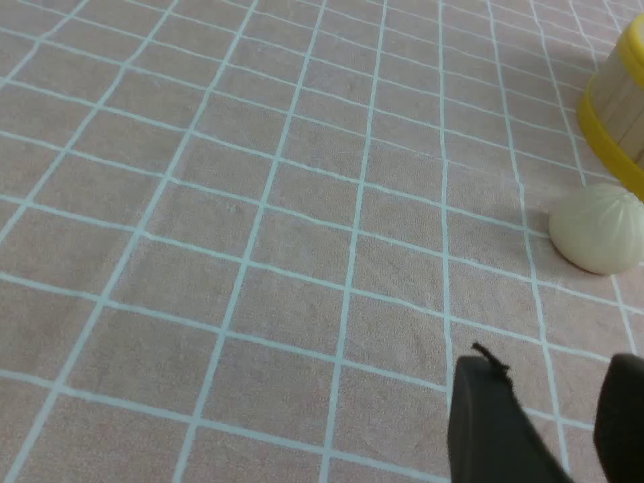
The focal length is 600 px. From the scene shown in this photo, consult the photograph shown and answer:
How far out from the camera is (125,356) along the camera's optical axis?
22.0 cm

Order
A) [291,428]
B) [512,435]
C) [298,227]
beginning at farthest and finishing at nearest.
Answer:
[298,227], [291,428], [512,435]

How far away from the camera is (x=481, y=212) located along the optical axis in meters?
0.353

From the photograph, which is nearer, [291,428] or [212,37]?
[291,428]

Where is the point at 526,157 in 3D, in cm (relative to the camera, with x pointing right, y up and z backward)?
(13.9, 5.7, -41.5)

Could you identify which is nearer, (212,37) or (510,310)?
(510,310)

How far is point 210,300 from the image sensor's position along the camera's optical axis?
0.820ft

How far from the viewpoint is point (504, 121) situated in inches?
17.43

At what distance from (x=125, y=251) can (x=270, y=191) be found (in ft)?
0.277

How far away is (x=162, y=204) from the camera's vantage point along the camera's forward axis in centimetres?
28.1

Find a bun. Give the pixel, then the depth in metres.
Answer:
(600, 229), 0.313 metres

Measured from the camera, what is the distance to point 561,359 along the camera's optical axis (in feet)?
0.943

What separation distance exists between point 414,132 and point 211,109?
0.133 m

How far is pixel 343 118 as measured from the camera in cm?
38.2

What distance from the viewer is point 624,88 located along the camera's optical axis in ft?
1.339

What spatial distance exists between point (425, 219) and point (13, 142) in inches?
8.22

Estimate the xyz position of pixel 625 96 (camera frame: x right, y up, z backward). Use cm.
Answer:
(20.0, 9.6, -40.5)

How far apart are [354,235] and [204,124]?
106 millimetres
